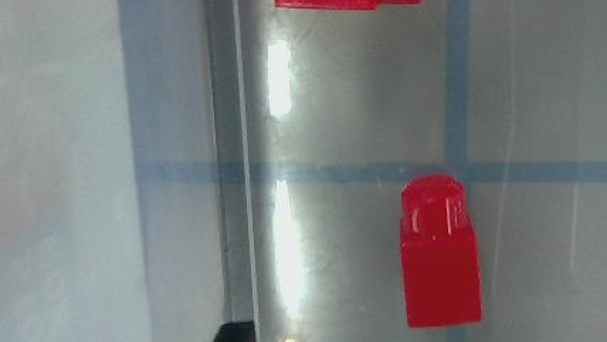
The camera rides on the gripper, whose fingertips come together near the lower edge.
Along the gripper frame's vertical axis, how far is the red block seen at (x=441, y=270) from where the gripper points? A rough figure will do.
0.02 m down
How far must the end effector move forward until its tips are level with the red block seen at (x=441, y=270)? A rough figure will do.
0.10 m
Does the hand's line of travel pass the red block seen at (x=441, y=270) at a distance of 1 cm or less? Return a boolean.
false
